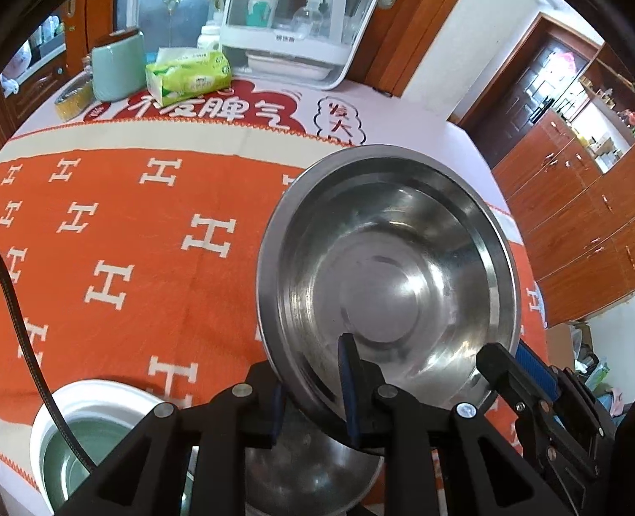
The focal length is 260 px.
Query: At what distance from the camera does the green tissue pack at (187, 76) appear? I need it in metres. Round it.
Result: 0.29 metres
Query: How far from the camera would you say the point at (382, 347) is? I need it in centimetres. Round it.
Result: 14 centimetres
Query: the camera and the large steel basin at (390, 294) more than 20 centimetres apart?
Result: nope
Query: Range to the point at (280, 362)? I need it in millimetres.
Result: 83 millimetres
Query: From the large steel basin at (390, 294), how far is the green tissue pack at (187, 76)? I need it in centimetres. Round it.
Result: 42 centimetres
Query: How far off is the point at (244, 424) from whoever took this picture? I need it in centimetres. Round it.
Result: 6 centimetres
